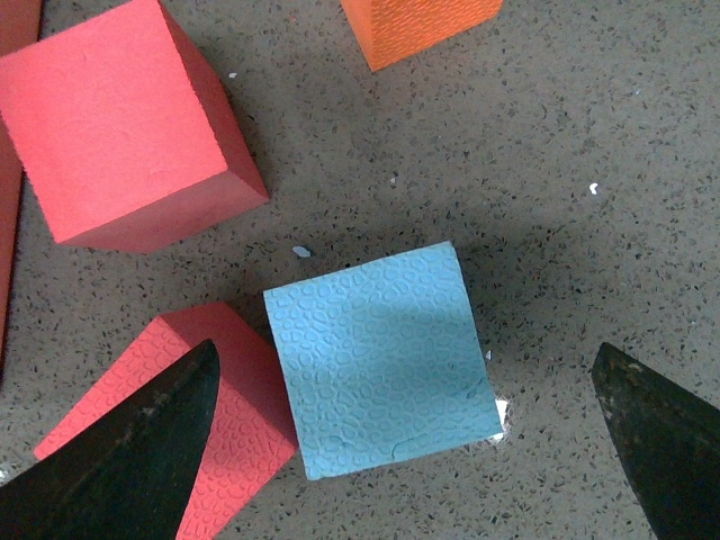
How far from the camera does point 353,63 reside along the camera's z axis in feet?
0.63

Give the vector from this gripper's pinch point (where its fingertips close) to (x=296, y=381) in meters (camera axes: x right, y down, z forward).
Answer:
(-0.028, 0.011, 0.025)

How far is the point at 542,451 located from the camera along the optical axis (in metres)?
0.19

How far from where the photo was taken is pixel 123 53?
13.2cm

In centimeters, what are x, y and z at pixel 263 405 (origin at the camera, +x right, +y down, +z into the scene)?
(-2.9, 3.9, 13.7)

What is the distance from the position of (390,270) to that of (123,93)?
0.311 feet

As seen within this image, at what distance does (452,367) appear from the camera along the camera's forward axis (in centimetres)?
12.7

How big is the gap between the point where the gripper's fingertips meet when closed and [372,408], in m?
0.03

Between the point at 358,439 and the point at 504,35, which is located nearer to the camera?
the point at 358,439

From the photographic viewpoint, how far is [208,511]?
13.0 cm

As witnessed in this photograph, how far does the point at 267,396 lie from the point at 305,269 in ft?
0.20

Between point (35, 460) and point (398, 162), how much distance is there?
0.20m

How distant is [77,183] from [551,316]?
180 millimetres

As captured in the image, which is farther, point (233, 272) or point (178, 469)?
point (233, 272)

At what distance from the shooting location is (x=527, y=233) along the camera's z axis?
19.0 centimetres

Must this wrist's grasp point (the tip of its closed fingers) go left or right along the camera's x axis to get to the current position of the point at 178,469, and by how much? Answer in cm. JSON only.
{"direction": "left", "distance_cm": 4.4}

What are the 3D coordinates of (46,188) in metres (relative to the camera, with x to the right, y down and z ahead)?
(-0.093, -0.026, 0.132)

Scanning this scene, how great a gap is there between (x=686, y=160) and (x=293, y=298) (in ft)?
0.59

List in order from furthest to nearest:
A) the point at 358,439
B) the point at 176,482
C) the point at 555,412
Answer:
1. the point at 555,412
2. the point at 358,439
3. the point at 176,482

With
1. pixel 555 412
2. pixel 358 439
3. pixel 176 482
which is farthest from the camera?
pixel 555 412

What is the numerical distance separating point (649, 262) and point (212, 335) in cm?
17.8

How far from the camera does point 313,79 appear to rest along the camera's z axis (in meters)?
0.19

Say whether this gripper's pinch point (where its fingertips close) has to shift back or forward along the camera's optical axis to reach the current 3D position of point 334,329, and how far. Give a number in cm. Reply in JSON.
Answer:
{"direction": "forward", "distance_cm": 2.5}

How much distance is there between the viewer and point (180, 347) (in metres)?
0.13

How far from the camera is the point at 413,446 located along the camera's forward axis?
0.414 feet

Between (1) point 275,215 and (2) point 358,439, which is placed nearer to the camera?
(2) point 358,439

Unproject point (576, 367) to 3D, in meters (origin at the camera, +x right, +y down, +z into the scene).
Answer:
(0.092, 0.038, 0.188)
